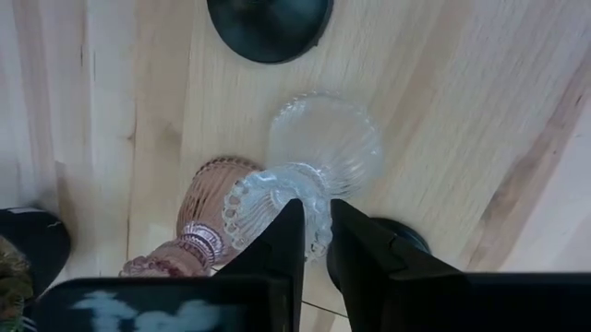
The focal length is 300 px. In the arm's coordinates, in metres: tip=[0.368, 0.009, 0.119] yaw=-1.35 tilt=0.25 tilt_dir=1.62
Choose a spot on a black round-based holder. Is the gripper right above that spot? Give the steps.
Black round-based holder: pixel (269, 22)
Spot straight below the gripper: (341, 158)
Offset right in the picture ≈ -0.039 m
Offset up in the picture ≈ 0.074 m
Picture right, in the arm's axes = (cos(yaw), sin(yaw)) = (cos(-1.35), sin(-1.35)) = (0.219, -0.976)
Picture up, in the arm's axes = (-sin(yaw), cos(yaw)) = (0.976, 0.219)
Move = offset right × picture right + offset up × picture up = -0.039 × (0.219, -0.976) + 0.074 × (0.976, 0.219) = (0.064, 0.054) m
New position = tip + move = (0.368, 0.009) + (0.064, 0.054) = (0.432, 0.063) m
Length of the move = √(0.064² + 0.054²) = 0.084 m
Lined up (within 0.02 m)? 0.084 ≥ 0.02, so no
